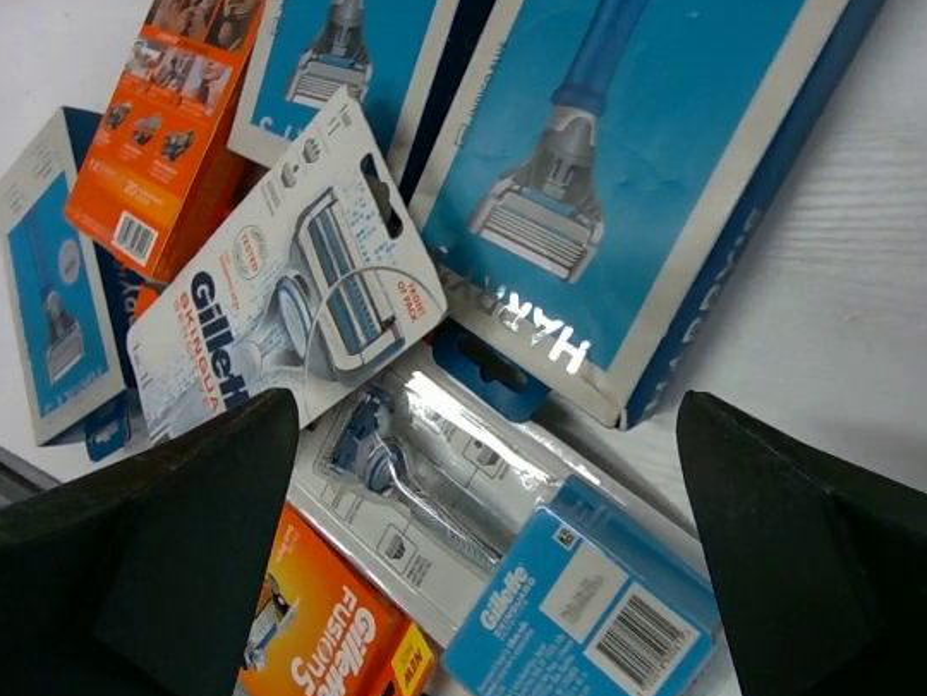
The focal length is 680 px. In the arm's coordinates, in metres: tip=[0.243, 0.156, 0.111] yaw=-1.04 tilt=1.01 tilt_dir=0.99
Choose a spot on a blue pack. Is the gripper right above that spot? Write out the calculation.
Blue pack: at (596, 626)
Spot straight below the gripper: (620, 366)
Gap right in the image ~ -0.009 m
Gap up in the image ~ -0.087 m
Image right, in the arm's axes = (cos(yaw), sin(yaw)) = (cos(-1.04), sin(-1.04)) = (0.506, -0.862)
Image up, in the arm's axes = (-sin(yaw), cos(yaw)) = (0.862, 0.506)
Move = gap right * image right + gap up * image up = -0.009 * (0.506, -0.862) + (-0.087) * (0.862, 0.506) = (-0.080, -0.036) m
Target = tip + move = (0.243, 0.156) + (-0.080, -0.036) = (0.163, 0.120) m
Length of the move = sqrt((-0.080)**2 + (-0.036)**2) = 0.088 m
Lined up (within 0.02 m)? 0.088 >= 0.02, so no
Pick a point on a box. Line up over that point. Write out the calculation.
Box: at (668, 43)
Spot straight below the gripper: (620, 366)
Gap right in the image ~ 0.015 m
Gap up in the image ~ 0.100 m
Image right, in the arm's axes = (cos(yaw), sin(yaw)) = (cos(-1.04), sin(-1.04)) = (0.506, -0.862)
Image up, in the arm's axes = (-sin(yaw), cos(yaw)) = (0.862, 0.506)
Move = gap right * image right + gap up * image up = 0.015 * (0.506, -0.862) + 0.100 * (0.862, 0.506) = (0.094, 0.038) m
Target = tip + move = (0.243, 0.156) + (0.094, 0.038) = (0.337, 0.194) m
Length of the move = sqrt(0.094**2 + 0.038**2) = 0.101 m
Lined up before moving (within 0.02 m)? 0.101 >= 0.02, so no
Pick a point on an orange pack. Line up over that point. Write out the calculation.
Orange pack: at (153, 189)
Spot straight below the gripper: (620, 366)
Gap right in the image ~ -0.237 m
Gap up in the image ~ 0.074 m
Image right, in the arm's axes = (cos(yaw), sin(yaw)) = (cos(-1.04), sin(-1.04)) = (0.506, -0.862)
Image up, in the arm's axes = (-sin(yaw), cos(yaw)) = (0.862, 0.506)
Move = gap right * image right + gap up * image up = -0.237 * (0.506, -0.862) + 0.074 * (0.862, 0.506) = (-0.056, 0.242) m
Target = tip + move = (0.243, 0.156) + (-0.056, 0.242) = (0.187, 0.398) m
Length of the move = sqrt((-0.056)**2 + 0.242**2) = 0.248 m
Lined up before moving (within 0.02 m)? 0.248 >= 0.02, so no
